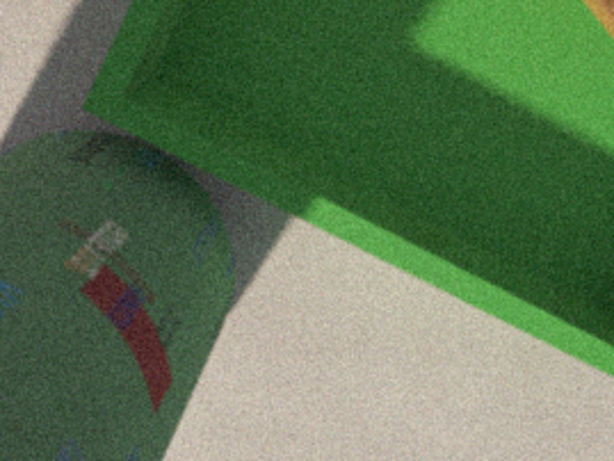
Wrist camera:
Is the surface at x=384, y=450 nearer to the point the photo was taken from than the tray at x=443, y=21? No.
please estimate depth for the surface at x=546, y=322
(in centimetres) Close to 18.2 centimetres.
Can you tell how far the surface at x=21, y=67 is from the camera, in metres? Roughly 0.200 metres from the viewpoint.
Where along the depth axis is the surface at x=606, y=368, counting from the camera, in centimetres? I'd say 18.3 centimetres.
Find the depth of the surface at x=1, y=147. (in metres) Roughly 0.205 metres.
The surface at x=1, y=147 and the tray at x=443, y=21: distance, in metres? Straight line: 0.086 metres.
